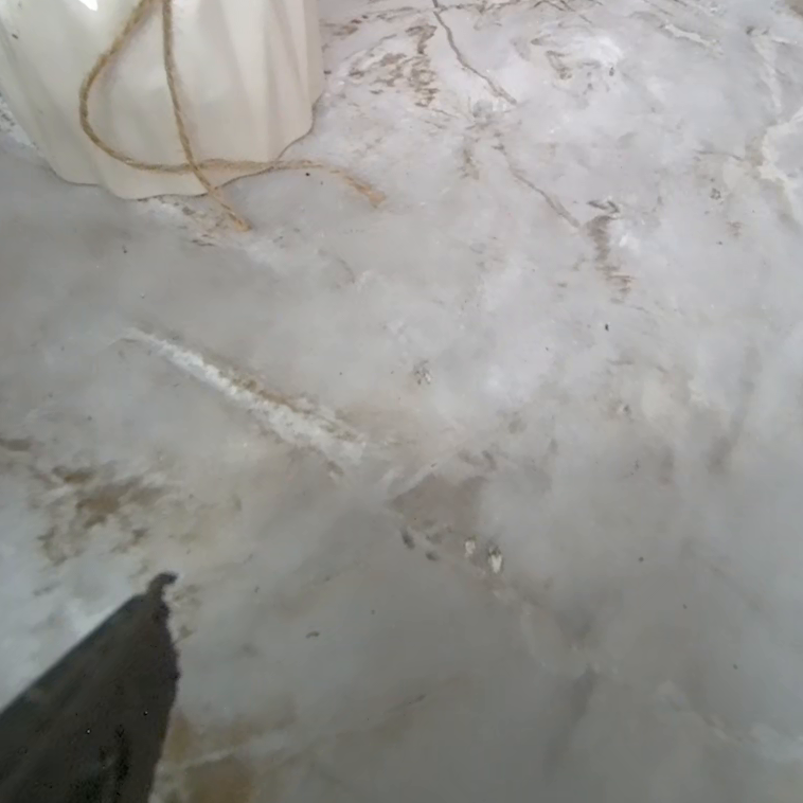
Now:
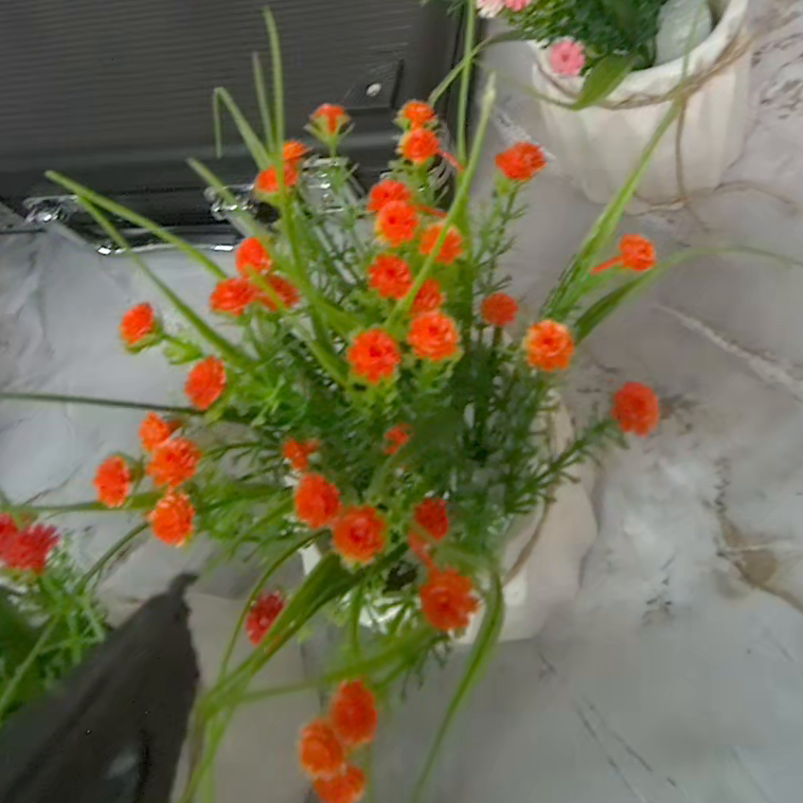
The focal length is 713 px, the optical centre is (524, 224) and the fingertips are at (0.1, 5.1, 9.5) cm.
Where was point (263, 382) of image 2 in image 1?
out of view
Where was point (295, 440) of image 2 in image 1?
out of view
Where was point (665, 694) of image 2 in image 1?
out of view
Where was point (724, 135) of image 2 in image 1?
[261, 71]
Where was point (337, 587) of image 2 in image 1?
out of view
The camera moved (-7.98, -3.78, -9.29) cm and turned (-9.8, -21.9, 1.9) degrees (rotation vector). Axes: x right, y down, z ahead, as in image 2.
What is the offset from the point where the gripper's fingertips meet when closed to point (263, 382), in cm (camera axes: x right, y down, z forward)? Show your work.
In image 1: out of view, so can't triangulate
Depth ≈ 14.9 cm
Right of the camera ≈ -5.5 cm
Down from the camera ≈ 3.1 cm
Offset = (right, down, depth) - fingertips = (-5.5, 3.1, 14.9) - (0.1, 5.1, 9.5) = (-5.6, -2.0, 5.4) cm
Between the fingers? no
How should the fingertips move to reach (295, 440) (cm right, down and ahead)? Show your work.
In image 1: out of view, so can't triangulate
Depth ≈ 14.5 cm
Right of the camera ≈ -4.7 cm
Down from the camera ≈ 4.1 cm
Offset = (right, down, depth) - fingertips = (-4.7, 4.1, 14.5) - (0.1, 5.1, 9.5) = (-4.8, -1.0, 5.0) cm
Between the fingers? no
